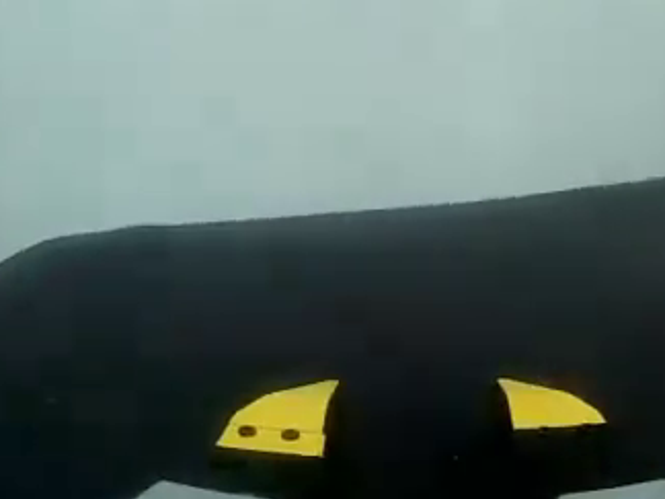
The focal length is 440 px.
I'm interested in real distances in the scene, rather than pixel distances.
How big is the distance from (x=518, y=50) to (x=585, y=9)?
0.503 ft

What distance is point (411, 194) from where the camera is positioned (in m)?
0.559

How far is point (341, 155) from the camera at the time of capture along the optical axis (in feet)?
1.751

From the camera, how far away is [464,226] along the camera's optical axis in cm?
40.9

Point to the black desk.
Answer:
(423, 296)

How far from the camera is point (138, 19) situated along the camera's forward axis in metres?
0.446

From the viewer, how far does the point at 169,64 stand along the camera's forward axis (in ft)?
1.545

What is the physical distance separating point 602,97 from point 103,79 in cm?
71.9

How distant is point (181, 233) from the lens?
1.577ft

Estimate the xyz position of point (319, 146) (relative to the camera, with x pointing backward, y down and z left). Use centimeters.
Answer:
(-52.8, -12.6, 1.8)

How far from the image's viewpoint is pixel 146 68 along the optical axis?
46.7 cm

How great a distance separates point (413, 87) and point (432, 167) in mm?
108

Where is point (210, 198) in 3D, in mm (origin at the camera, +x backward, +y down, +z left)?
(-526, -60, 154)

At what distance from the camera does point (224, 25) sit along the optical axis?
0.468 metres

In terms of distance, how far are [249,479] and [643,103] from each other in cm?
77.3
